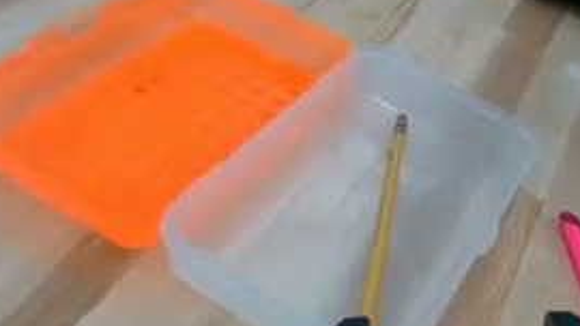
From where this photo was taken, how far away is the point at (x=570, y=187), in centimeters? 44.9 cm.
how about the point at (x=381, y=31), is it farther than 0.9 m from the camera No.
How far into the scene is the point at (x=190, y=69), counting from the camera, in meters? 0.470 m.
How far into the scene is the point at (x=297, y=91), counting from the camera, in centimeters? 47.4 cm.
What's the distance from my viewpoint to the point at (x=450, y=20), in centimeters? 58.7 cm.
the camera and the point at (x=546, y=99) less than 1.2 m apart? Yes.
